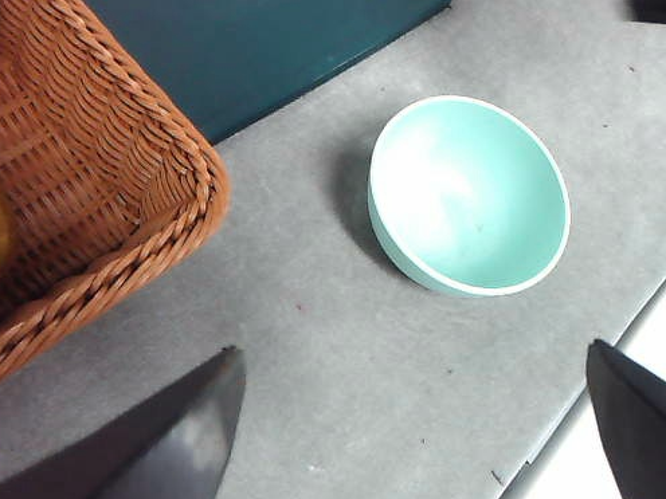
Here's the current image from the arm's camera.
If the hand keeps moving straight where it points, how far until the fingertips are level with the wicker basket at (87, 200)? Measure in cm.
18.4 centimetres

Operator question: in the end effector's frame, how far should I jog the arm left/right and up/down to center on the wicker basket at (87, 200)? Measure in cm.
Left: 16.6 centimetres, down: 3.0 centimetres

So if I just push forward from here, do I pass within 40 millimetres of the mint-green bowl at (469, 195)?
No

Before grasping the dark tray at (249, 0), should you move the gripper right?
No

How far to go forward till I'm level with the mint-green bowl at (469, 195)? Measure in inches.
10.9 inches

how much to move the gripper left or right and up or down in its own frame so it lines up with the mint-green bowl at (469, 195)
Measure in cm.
Right: 3.3 centimetres, down: 5.9 centimetres

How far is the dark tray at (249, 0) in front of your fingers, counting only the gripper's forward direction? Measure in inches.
12.4 inches

